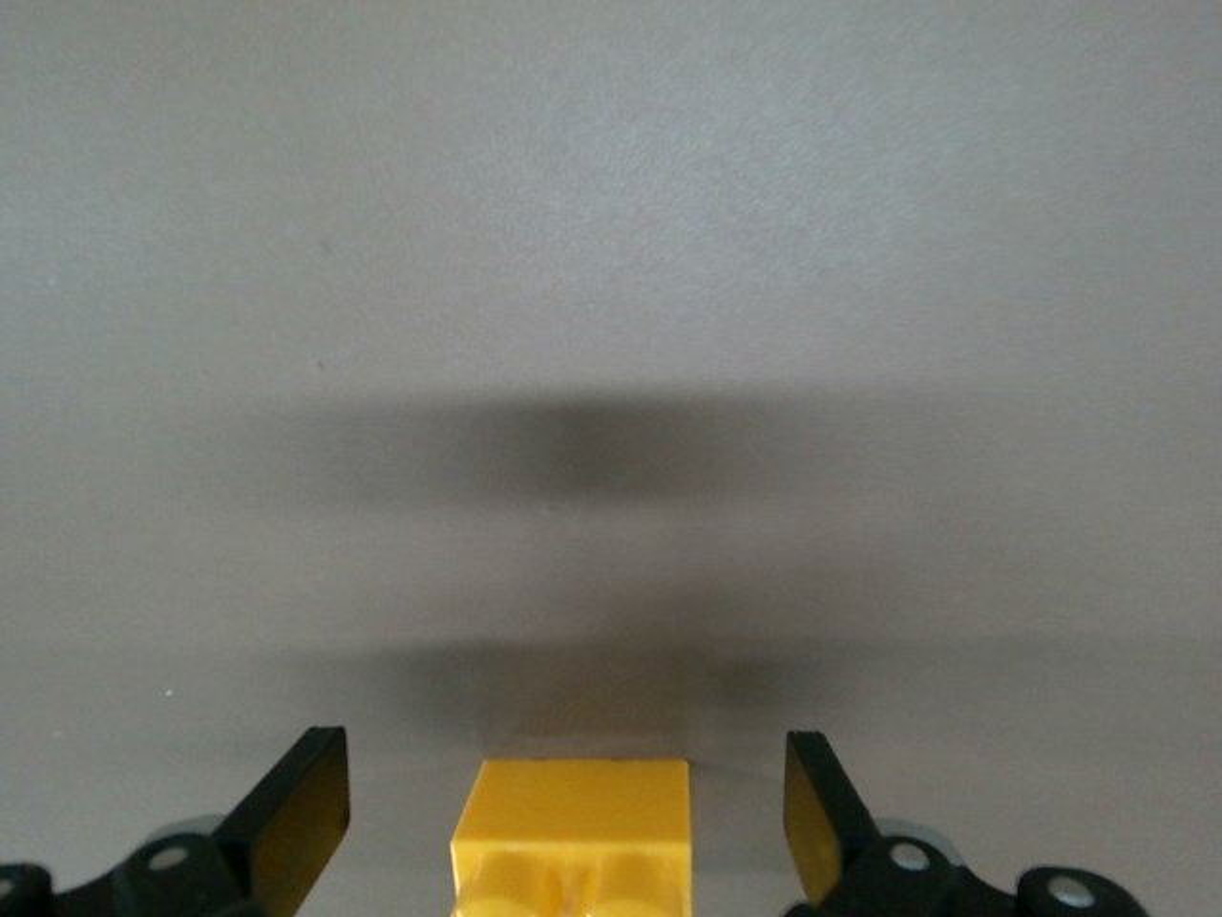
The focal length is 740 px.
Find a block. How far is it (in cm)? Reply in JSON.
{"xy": [575, 833], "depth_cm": 19.0}
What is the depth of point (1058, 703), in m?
0.211
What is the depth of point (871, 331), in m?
0.192
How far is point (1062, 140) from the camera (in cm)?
18.0
